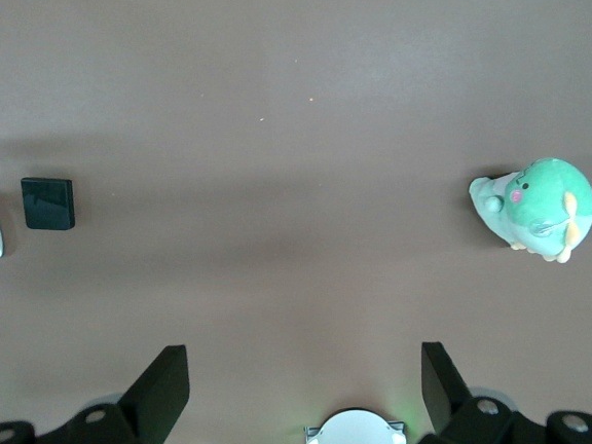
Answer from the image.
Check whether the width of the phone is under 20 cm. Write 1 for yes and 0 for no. 1
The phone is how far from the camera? 63.6 cm
